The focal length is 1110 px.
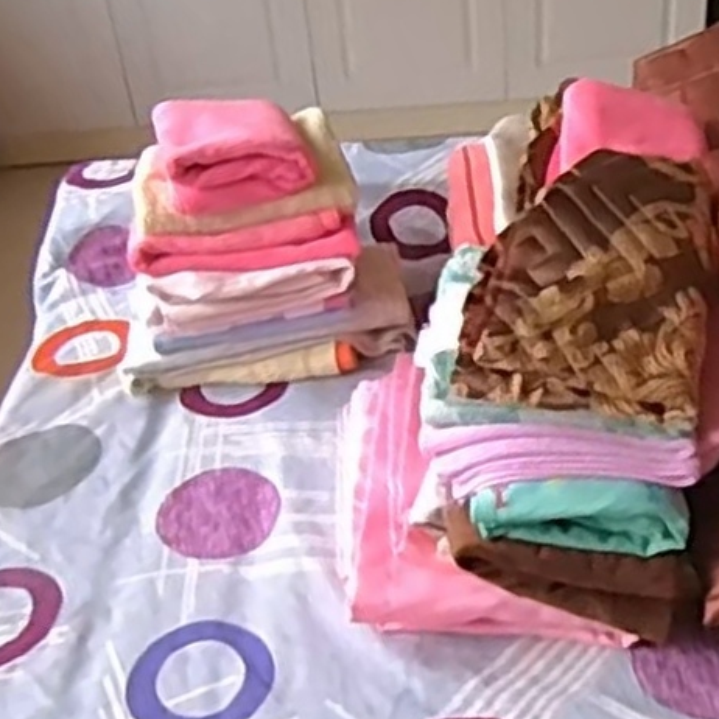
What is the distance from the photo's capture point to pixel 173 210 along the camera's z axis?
34.07 inches

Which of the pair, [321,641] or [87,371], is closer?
[321,641]

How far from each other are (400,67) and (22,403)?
1.148 meters

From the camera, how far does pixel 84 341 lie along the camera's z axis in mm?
1014

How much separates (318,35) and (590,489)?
4.491 ft

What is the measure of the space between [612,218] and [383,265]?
282 mm

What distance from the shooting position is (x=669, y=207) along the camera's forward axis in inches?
28.74

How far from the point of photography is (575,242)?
27.79 inches

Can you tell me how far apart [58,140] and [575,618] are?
59.88 inches

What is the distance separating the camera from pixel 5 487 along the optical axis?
886mm

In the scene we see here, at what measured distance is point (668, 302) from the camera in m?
0.679

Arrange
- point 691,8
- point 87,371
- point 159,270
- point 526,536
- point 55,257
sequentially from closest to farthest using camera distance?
point 526,536, point 159,270, point 87,371, point 55,257, point 691,8

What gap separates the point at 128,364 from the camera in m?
0.938

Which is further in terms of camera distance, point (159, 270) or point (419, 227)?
point (419, 227)

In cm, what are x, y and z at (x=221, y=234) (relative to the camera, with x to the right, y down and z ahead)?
(-11.0, -10.0, 87.7)

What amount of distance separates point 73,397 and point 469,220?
37.1 centimetres

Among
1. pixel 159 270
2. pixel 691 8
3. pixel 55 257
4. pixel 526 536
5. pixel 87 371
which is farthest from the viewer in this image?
pixel 691 8

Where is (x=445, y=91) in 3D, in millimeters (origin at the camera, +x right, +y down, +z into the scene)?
(153, -474, 1921)

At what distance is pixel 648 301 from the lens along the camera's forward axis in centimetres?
68.0

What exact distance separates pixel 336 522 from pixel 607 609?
0.218 m

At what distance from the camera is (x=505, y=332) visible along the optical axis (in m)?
0.663

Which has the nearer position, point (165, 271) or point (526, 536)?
point (526, 536)

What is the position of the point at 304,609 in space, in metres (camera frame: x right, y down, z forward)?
(-0.037, 0.168, 0.765)
